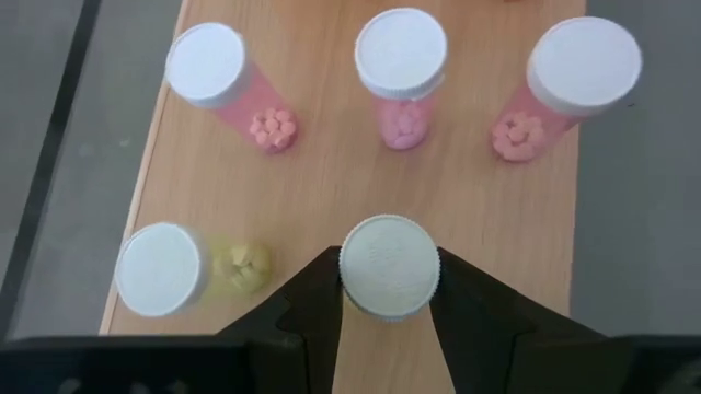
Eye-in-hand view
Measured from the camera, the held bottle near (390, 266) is 0.09 metres away.
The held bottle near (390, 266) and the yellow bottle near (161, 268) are 0.07 metres apart.
